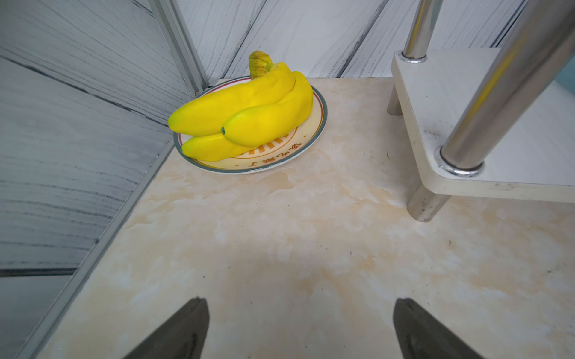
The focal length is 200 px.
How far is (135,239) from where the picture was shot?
0.197 m

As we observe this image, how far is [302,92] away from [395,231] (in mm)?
169

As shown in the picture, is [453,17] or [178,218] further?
[453,17]

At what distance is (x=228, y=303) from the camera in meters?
0.160

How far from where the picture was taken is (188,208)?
212 mm

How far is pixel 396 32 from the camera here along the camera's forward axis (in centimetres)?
30.8

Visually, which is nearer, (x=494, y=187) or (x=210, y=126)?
(x=494, y=187)

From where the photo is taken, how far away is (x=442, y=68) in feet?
0.706

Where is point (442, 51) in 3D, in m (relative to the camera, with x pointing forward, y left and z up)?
(0.236, -0.173, 0.153)

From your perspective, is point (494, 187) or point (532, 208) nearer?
point (494, 187)

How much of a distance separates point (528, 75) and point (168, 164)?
1.015ft

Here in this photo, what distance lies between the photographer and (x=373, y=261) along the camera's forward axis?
0.171 metres

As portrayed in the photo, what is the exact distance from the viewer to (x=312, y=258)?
6.90 inches

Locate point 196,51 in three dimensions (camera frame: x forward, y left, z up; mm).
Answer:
(364, 179, 235)

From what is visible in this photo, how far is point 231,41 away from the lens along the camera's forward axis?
351mm

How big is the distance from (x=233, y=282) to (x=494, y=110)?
203mm

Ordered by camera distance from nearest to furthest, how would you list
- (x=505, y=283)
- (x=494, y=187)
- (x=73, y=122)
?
(x=494, y=187), (x=505, y=283), (x=73, y=122)

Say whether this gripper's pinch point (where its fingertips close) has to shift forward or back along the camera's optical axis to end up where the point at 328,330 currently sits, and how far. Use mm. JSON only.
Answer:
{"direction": "forward", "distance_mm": 50}

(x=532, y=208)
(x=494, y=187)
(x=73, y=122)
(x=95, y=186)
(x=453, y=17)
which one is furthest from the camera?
(x=453, y=17)

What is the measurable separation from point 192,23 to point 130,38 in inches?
4.11

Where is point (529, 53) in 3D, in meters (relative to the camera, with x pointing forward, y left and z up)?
(0.089, -0.103, 0.057)

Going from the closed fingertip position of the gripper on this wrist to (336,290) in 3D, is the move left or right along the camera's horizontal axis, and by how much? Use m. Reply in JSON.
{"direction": "right", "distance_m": 0.033}

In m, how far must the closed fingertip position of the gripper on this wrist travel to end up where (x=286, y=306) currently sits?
0.070

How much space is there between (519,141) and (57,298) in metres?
0.416

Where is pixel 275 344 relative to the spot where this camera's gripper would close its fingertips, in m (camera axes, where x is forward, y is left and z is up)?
(0.048, 0.014, -0.052)

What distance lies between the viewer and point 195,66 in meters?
0.367

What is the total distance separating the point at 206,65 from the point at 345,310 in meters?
0.443
